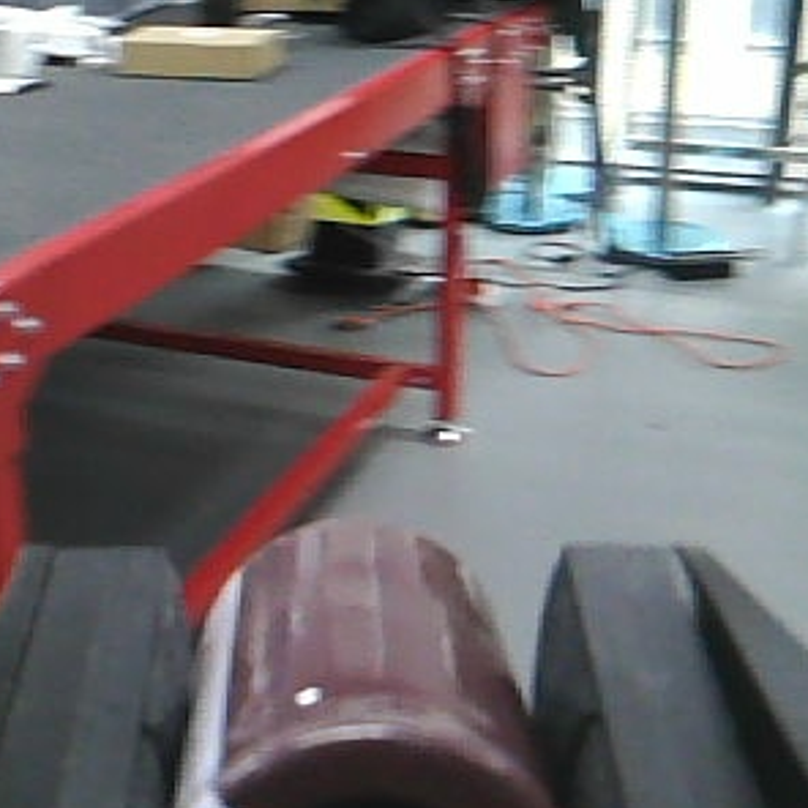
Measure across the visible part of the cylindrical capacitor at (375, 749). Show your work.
Physical size ~ 2.4 cm
Endpoints: (186, 749), (536, 749)
Apparent size = 536 - 186 = 350 px
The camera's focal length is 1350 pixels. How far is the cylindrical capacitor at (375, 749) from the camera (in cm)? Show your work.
Depth = focal length * physical size / apparent size = 1350 * 2.4 / 350 = 9.3 cm
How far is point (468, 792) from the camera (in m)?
0.088
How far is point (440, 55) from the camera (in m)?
2.225
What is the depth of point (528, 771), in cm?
9.2
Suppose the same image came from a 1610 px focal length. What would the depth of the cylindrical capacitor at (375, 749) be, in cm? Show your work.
Depth = focal length * physical size / apparent size = 1610 * 2.4 / 350 = 11.0 cm
